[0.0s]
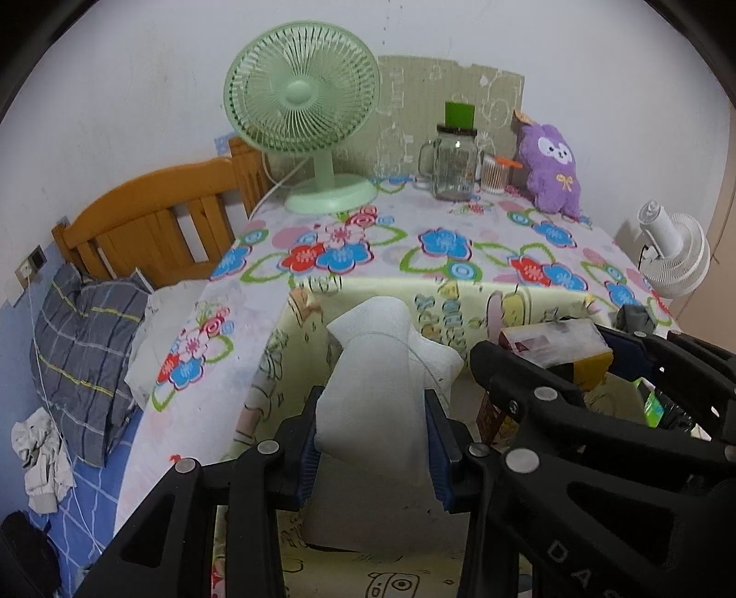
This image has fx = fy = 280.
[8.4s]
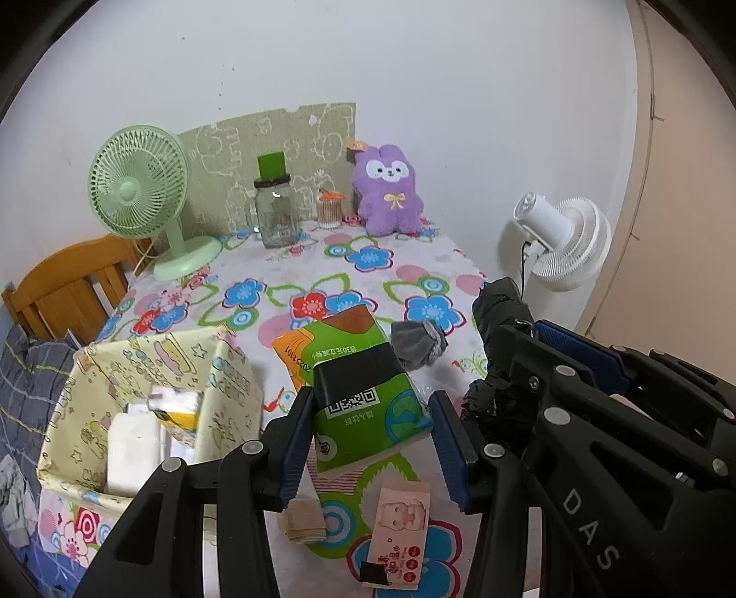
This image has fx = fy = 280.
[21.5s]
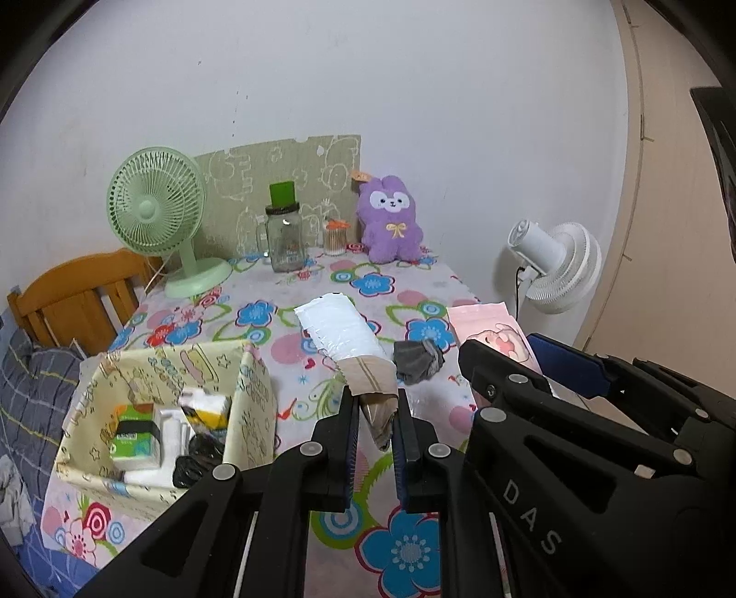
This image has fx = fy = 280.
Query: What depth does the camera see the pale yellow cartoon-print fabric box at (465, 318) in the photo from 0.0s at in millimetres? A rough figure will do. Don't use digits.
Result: One hundred sixty-six millimetres
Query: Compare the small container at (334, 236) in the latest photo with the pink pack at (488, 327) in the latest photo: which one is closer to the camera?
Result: The pink pack
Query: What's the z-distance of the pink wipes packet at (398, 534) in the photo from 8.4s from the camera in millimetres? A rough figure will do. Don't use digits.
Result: One hundred sixty-five millimetres
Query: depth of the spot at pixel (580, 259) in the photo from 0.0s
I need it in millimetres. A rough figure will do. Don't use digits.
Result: Three hundred forty-seven millimetres
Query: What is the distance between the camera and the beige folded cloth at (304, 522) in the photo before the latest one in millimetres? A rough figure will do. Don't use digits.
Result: One hundred sixty-seven millimetres
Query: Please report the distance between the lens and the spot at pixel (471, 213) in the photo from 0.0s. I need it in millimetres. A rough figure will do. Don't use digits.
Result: Four hundred thirty-nine millimetres
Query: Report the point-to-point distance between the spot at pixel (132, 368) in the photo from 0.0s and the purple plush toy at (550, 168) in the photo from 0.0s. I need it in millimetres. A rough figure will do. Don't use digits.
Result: Eight hundred fifty-three millimetres
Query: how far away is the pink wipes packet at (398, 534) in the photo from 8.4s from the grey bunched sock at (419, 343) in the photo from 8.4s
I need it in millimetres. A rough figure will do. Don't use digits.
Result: One hundred eighty-two millimetres
